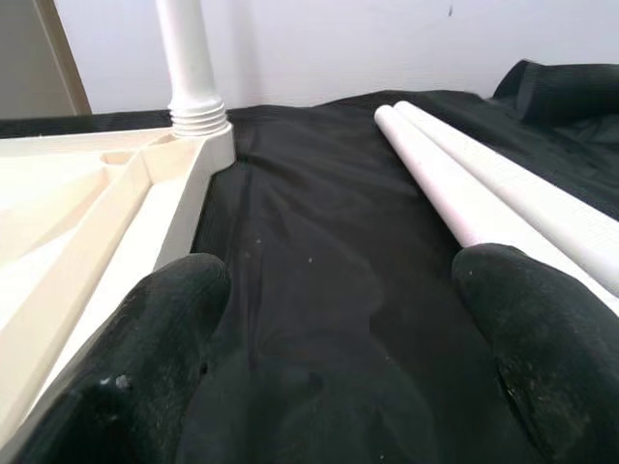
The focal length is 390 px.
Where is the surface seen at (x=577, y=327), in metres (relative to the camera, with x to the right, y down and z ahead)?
(0.044, 0.017, 0.064)

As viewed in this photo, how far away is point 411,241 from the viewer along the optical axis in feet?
0.863

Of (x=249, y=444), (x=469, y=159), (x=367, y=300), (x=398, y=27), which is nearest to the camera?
(x=249, y=444)

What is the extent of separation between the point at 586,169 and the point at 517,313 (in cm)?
34.0

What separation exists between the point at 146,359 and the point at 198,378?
0.062 feet

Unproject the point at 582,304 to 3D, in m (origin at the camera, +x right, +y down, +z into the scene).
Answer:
(0.047, 0.014, 0.067)

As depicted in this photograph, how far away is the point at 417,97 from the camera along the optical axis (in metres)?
0.531

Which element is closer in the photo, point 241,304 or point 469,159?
point 241,304

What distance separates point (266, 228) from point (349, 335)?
115 millimetres

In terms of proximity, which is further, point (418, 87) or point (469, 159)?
point (418, 87)

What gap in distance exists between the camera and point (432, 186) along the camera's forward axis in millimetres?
272

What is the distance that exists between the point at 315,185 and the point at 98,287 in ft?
0.608

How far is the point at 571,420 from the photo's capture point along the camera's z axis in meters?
0.061

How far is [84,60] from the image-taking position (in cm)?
60.1

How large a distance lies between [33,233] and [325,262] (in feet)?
0.673

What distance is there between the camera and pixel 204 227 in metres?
0.292

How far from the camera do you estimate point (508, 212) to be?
22.2 centimetres

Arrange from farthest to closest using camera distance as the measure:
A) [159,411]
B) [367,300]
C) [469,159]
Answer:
[469,159] → [367,300] → [159,411]

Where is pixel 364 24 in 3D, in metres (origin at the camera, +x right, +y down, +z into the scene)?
(0.077, -0.276, 0.549)

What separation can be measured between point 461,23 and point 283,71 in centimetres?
25.6

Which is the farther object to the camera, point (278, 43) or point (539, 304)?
point (278, 43)

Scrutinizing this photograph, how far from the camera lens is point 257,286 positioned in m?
0.227

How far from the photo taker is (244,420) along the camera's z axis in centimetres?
15.4
